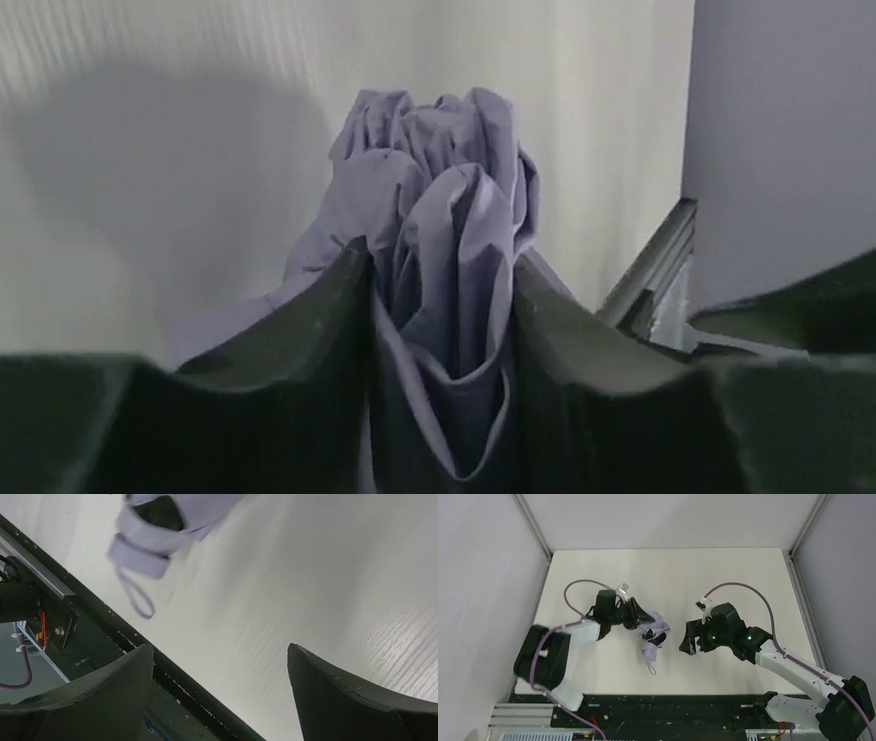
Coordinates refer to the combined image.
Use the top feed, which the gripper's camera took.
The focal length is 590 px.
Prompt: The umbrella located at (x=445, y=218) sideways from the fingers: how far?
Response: Right: 0.3 cm

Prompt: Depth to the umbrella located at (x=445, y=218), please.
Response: Approximately 11.8 cm

